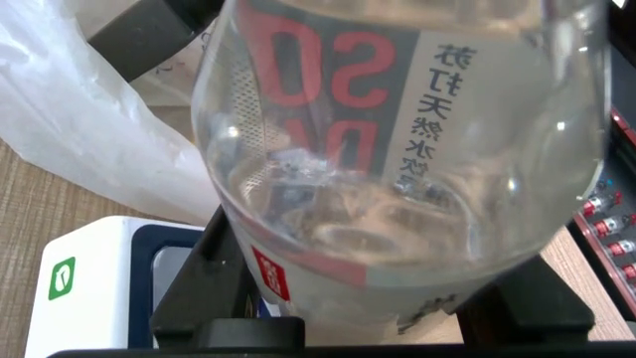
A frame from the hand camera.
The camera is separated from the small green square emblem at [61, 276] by 15 cm.
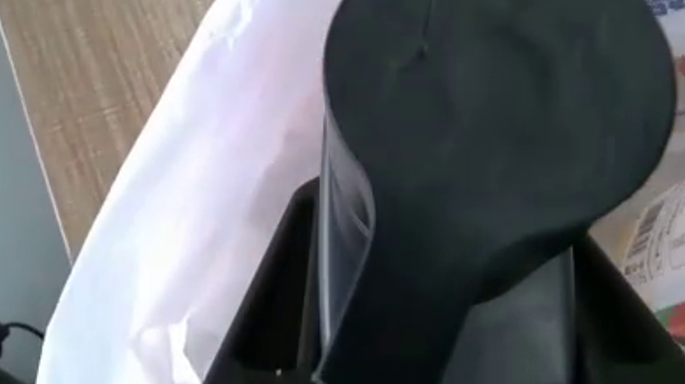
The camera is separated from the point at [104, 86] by 25 cm.
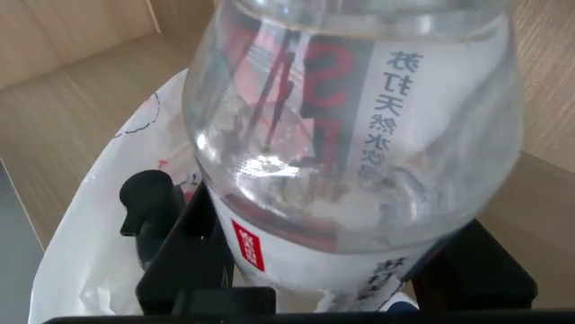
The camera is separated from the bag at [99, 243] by 21 cm.
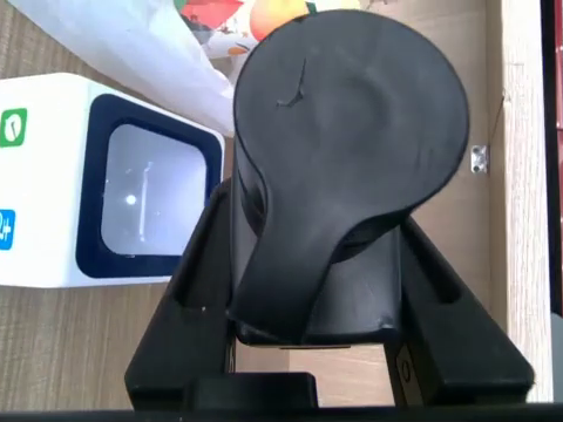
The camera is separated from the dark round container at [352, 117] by 6 cm.
